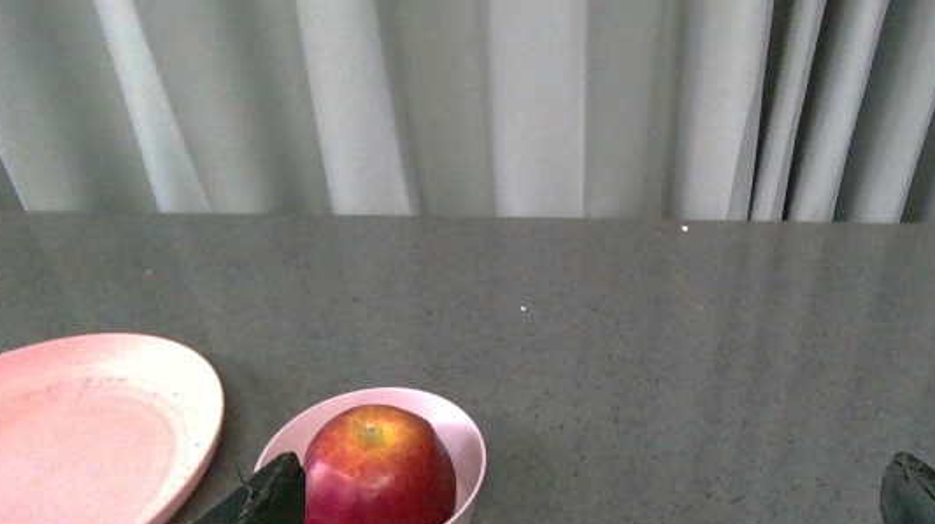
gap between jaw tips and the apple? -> 9.6 inches, roughly.
